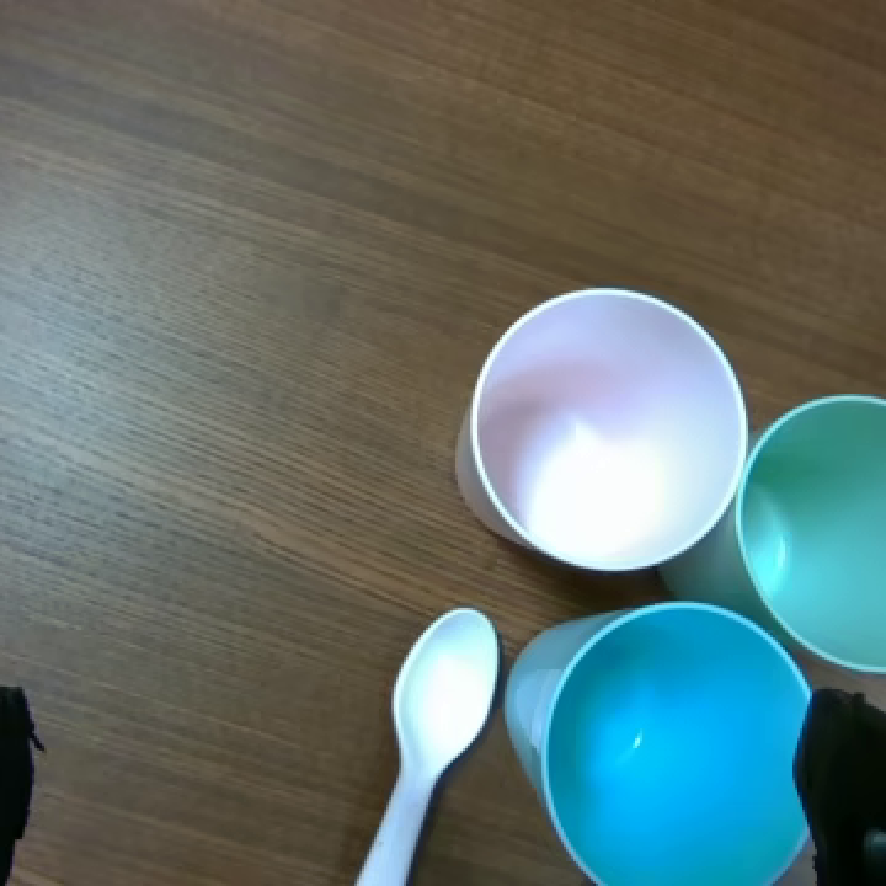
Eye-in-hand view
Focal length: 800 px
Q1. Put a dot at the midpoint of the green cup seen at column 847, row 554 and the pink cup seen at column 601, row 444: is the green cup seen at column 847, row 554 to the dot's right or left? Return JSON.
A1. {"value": "right"}

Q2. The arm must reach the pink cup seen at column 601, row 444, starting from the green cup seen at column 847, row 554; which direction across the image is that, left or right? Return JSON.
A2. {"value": "left"}

